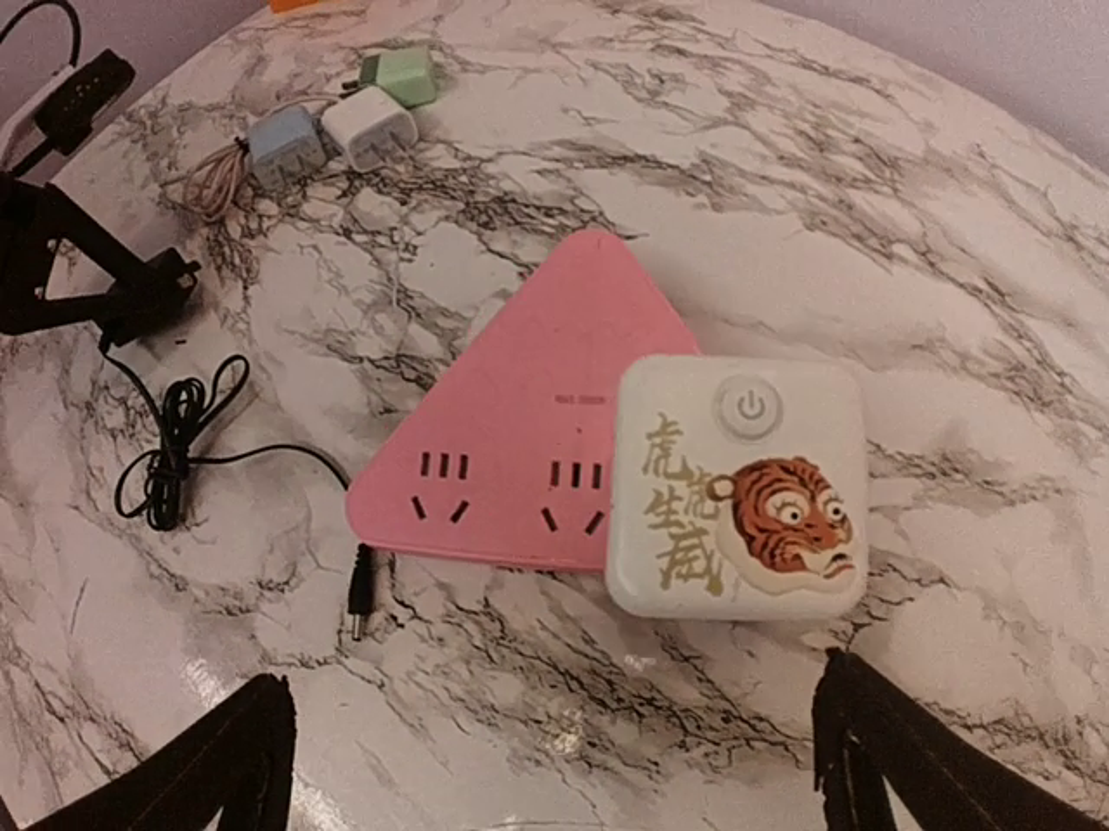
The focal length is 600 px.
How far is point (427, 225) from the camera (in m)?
0.284
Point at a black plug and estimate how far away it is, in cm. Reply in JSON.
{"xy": [359, 596], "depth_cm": 20.3}
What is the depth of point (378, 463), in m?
0.191
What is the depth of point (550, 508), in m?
0.179
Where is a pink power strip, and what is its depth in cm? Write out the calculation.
Location: (491, 475)
Edges: (450, 556), (668, 304)
Size in the image = sqrt((668 - 450)^2 + (556 - 304)^2) = 333 px
Actual size ≈ 10.6 cm
Distance = focal length * actual size / size in the image = 600 * 10.6 / 333 = 19.1 cm
